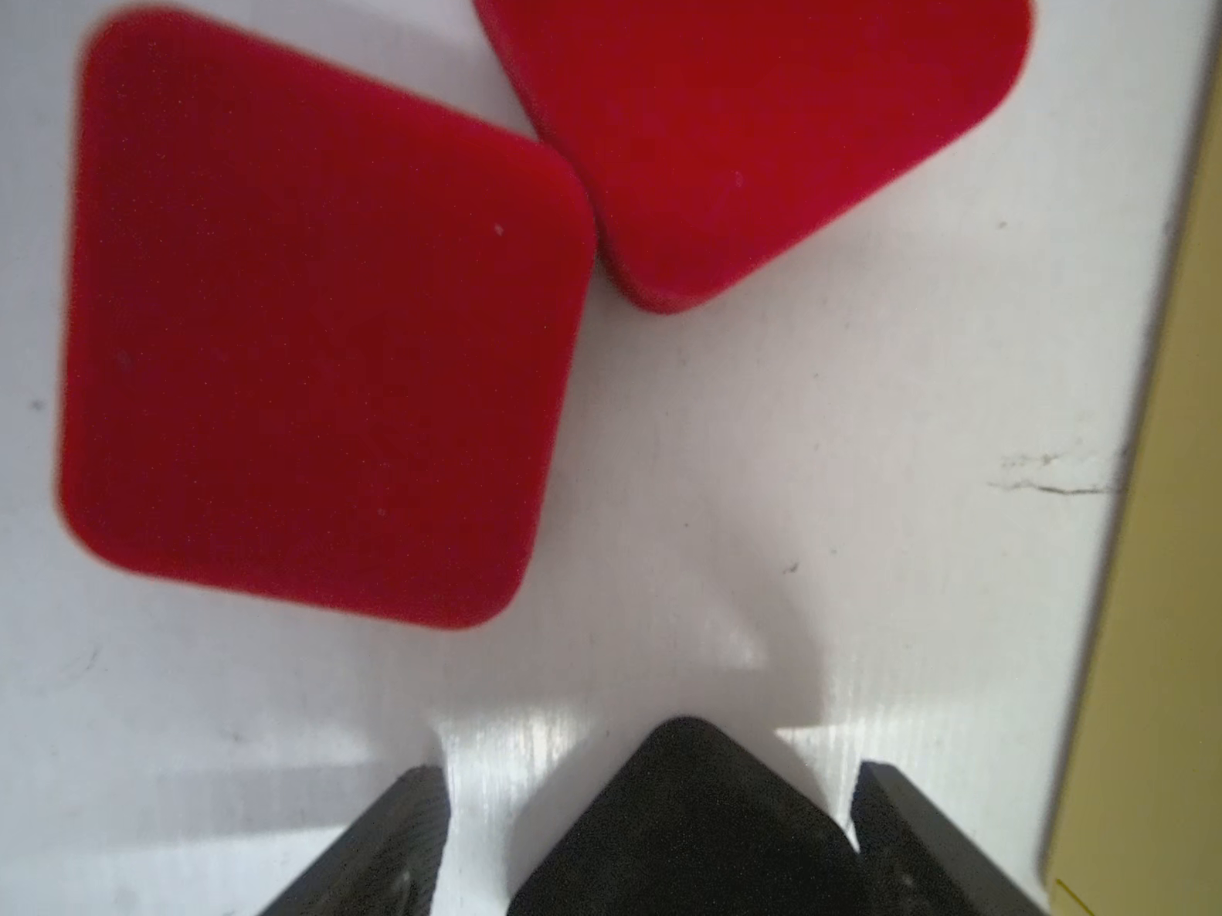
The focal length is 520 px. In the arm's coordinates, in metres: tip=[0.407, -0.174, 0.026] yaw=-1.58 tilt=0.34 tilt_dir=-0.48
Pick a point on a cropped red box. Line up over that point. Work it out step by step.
Cropped red box: pixel (763, 125)
Spot straight below the gripper: (616, 755)
Error right in the image ~ 0.016 m
Error up in the image ~ 0.097 m
Image right, in the arm's axes = (cos(yaw), sin(yaw)) = (cos(-1.58), sin(-1.58)) = (-0.009, -1.000)
Image up, in the arm's axes = (-sin(yaw), cos(yaw)) = (1.000, -0.009)
Move = error right * image right + error up * image up = 0.016 * (-0.009, -1.000) + 0.097 * (1.000, -0.009) = (0.097, -0.017) m
New position = tip + move = (0.407, -0.174) + (0.097, -0.017) = (0.504, -0.191) m
Length of the move = sqrt(0.097**2 + (-0.017)**2) = 0.098 m
Lined up before moving (within 0.02 m)? 0.098 >= 0.02, so no
